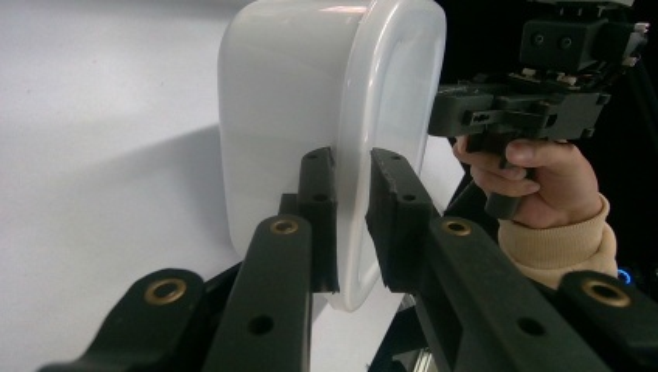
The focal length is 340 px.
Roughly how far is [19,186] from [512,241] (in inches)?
13.32

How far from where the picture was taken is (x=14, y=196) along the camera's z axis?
11.5 cm

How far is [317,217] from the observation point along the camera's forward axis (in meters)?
0.08

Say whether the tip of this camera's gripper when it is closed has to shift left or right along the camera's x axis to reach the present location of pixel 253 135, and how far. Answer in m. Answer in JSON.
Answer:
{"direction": "left", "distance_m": 0.036}

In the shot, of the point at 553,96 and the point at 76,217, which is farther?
the point at 553,96

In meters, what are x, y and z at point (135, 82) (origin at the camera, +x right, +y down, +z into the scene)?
(-0.095, -0.051, 0.164)

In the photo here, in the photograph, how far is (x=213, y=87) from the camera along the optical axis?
0.20 m

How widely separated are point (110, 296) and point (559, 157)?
26.1 cm

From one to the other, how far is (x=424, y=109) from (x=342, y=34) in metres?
0.09

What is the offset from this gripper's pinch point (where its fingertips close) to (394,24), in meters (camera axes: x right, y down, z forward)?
(0.017, -0.050, 0.005)

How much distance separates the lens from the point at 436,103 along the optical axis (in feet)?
0.62

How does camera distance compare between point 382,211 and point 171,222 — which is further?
point 171,222

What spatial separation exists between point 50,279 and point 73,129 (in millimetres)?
60

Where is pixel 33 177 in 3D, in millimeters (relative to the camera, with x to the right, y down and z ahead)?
(-107, -3, 120)

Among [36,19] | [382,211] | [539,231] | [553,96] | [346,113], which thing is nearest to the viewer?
[382,211]

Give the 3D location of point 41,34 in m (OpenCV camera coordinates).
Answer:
(-0.119, -0.063, 0.139)

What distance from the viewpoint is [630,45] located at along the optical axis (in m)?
0.20

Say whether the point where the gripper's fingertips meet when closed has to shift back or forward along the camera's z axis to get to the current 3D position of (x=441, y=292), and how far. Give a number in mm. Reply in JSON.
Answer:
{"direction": "back", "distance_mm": 35}

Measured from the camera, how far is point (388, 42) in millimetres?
110

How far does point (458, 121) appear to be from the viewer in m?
0.19

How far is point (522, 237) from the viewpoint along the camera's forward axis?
11.70 inches

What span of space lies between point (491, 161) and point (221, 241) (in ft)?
0.64

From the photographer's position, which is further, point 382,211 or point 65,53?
point 65,53

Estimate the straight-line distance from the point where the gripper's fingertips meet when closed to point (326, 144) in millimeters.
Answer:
22

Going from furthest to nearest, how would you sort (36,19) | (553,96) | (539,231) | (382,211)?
(539,231) > (553,96) > (36,19) > (382,211)

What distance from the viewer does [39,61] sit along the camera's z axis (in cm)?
13.5

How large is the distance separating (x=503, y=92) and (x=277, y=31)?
0.573ft
